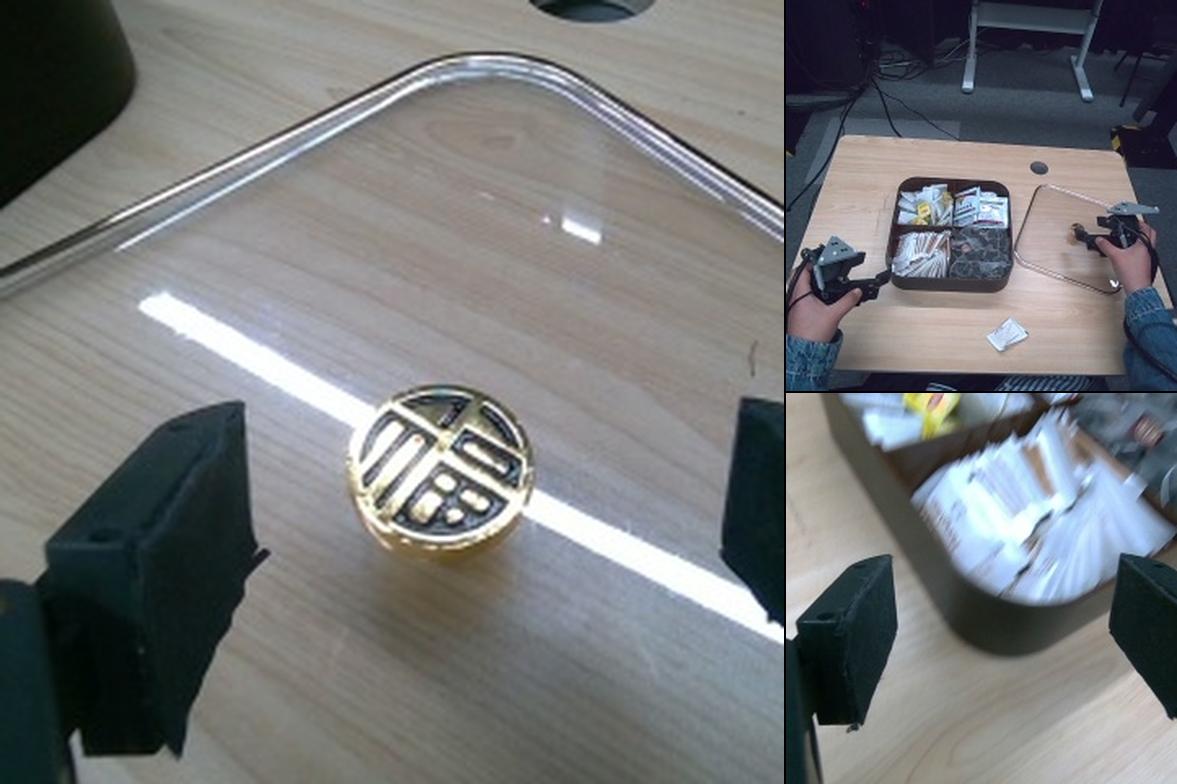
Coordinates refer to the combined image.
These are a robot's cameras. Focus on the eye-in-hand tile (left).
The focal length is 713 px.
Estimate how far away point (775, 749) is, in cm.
12.3
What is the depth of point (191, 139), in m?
0.223
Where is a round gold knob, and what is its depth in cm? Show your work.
Pixel: (442, 465)
Endpoints: (351, 468), (531, 468)
Apparent size = 531 - 351 = 180 px
True size ≈ 3.1 cm
Depth = focal length * true size / apparent size = 713 * 3.1 / 180 = 12.3 cm
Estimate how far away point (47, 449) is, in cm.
16.2
